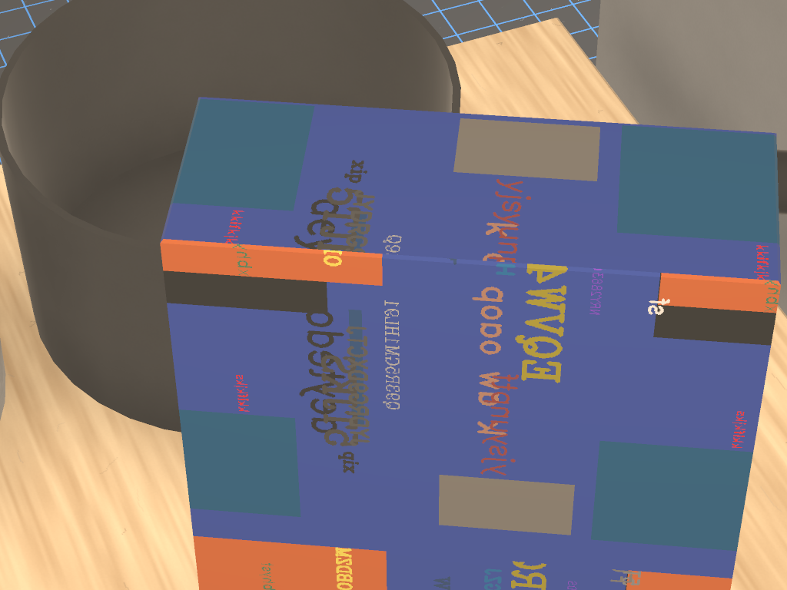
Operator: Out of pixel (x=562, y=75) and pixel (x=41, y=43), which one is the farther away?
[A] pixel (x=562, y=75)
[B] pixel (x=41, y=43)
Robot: [A] pixel (x=562, y=75)
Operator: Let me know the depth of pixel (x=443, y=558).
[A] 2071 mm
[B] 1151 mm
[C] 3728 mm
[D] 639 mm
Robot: [D] 639 mm
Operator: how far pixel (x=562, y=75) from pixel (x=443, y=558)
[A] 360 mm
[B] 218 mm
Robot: [A] 360 mm
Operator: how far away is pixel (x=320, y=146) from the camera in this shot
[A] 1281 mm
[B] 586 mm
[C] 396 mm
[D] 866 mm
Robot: [B] 586 mm
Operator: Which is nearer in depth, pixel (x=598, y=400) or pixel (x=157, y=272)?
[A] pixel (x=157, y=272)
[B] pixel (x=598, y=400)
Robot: [B] pixel (x=598, y=400)
